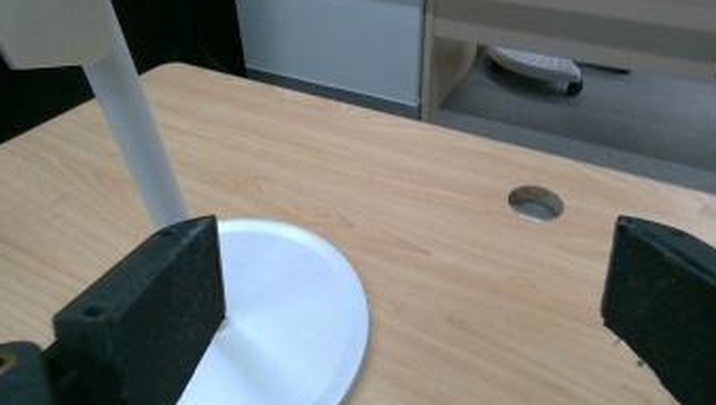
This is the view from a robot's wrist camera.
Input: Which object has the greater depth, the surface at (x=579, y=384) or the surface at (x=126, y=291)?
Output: the surface at (x=579, y=384)
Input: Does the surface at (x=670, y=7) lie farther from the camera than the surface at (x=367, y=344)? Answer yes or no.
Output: yes
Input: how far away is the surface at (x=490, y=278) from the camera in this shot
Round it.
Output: around 35 cm
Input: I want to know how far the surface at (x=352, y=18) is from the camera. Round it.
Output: around 154 cm
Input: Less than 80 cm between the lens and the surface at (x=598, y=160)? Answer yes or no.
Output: no
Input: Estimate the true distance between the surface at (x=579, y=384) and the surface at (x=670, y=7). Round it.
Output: around 122 cm
